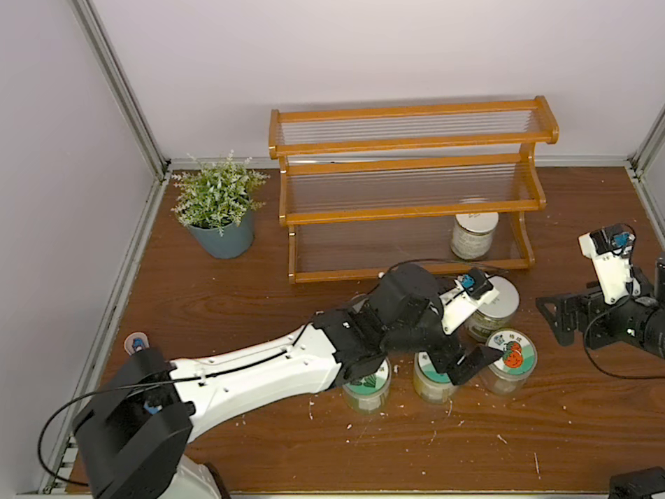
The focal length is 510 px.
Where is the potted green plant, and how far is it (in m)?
(217, 203), 0.965 m
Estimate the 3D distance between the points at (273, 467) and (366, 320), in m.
0.365
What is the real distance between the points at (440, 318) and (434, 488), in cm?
30.5
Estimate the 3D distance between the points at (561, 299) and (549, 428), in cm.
33.9
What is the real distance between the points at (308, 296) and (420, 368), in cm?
28.9
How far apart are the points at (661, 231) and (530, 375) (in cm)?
56.7
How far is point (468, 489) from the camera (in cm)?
78.7
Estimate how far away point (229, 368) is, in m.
0.491
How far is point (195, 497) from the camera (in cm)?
58.4
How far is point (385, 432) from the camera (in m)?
0.840
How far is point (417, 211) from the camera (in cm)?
93.7
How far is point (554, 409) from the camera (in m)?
0.864
